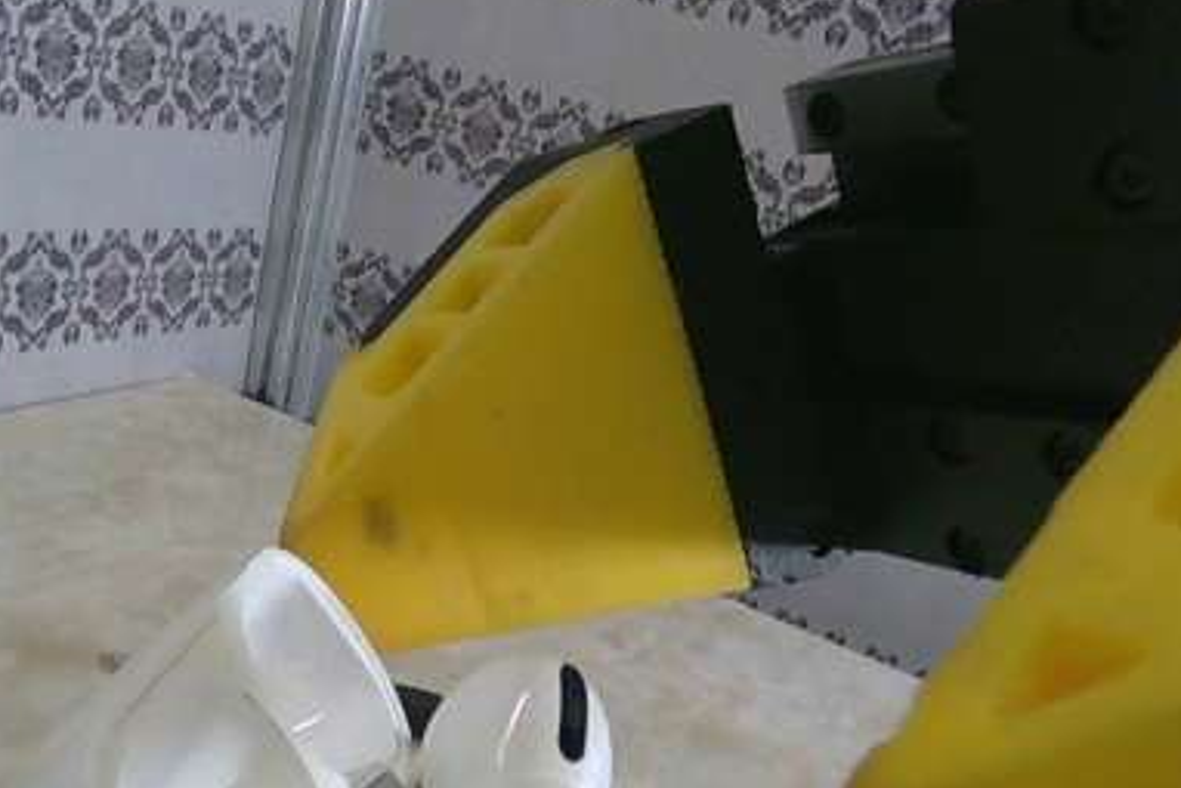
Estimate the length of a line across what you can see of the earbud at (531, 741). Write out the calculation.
True span ≈ 1.5 cm
Opposite edges: (423, 748), (611, 736)
Apparent span = √((611 − 423)² + (748 − 736)²) = 188 px
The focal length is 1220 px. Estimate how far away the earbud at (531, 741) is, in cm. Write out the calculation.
Depth = focal length × true span ÷ apparent span = 1220 × 1.5 ÷ 188 = 9.7 cm
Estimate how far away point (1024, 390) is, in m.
0.135
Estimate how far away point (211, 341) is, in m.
0.859
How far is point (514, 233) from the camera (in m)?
0.145
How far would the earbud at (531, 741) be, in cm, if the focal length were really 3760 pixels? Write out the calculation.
Depth = focal length × true span ÷ apparent span = 3760 × 1.5 ÷ 188 = 30.0 cm
